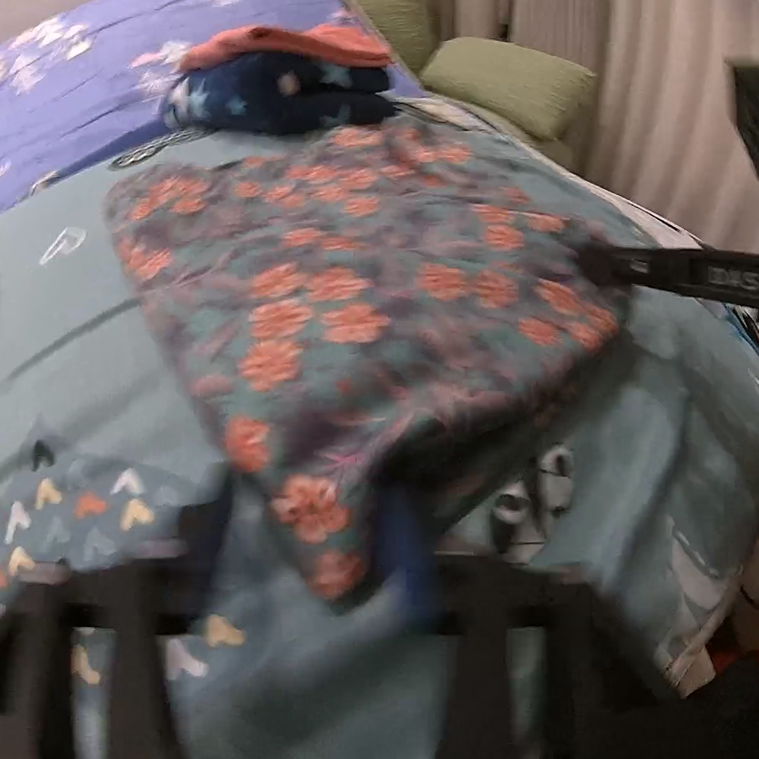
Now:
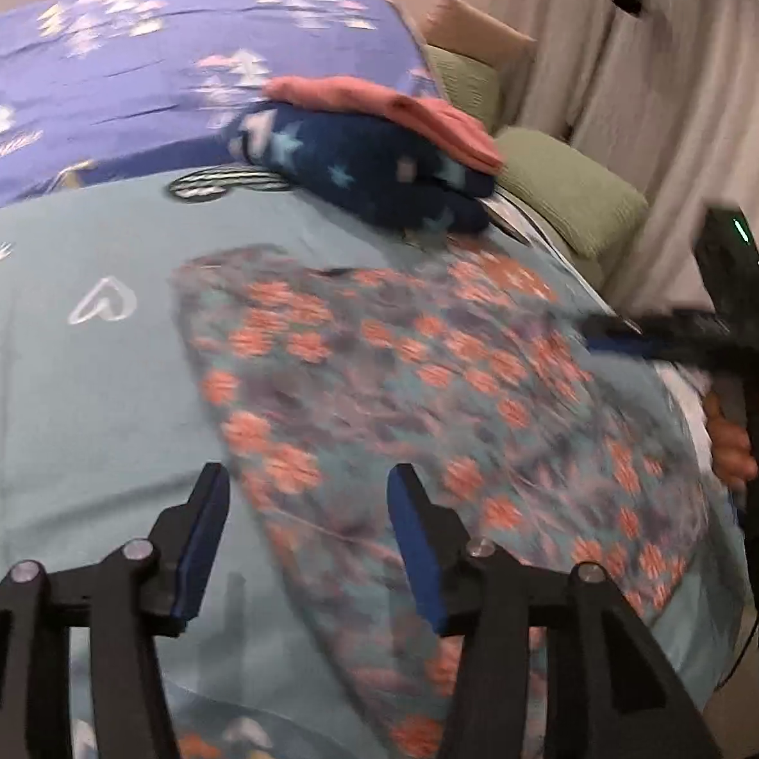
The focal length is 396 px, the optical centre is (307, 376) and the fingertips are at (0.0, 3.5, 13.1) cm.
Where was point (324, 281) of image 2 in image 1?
[211, 173]
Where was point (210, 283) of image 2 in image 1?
[120, 195]
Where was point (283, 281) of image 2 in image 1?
[175, 178]
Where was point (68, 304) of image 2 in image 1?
[38, 254]
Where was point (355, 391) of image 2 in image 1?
[221, 223]
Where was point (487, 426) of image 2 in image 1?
[328, 218]
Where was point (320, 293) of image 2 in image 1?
[204, 177]
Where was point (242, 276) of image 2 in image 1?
[145, 185]
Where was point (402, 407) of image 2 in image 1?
[256, 222]
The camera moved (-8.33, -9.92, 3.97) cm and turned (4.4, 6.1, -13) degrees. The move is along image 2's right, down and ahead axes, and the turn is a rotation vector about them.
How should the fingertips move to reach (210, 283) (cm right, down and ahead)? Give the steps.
Match in image 1: (120, 195)
Lens distortion: too large to triangulate
Depth ≈ 22.3 cm
Right of the camera ≈ -5.7 cm
Down from the camera ≈ -5.4 cm
From the fingertips = (right, down, depth) - fingertips = (-5.7, -5.4, 22.3) - (0.0, 3.5, 13.1) = (-5.7, -8.9, 9.2) cm
Between the fingers? no
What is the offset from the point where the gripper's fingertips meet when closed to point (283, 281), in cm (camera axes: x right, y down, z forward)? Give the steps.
Match in image 1: (175, 178)
Lens distortion: too large to triangulate
Depth ≈ 23.1 cm
Right of the camera = (x - centre x) · depth / focal length = (283 - 307) · 23.1 / 396 = -1.4 cm
Down from the camera = (y - centre y) · depth / focal length = (281 - 376) · 23.1 / 396 = -5.5 cm
From the fingertips = (right, down, depth) - fingertips = (-1.4, -5.5, 23.1) - (0.0, 3.5, 13.1) = (-1.4, -9.0, 10.0) cm
Between the fingers? no
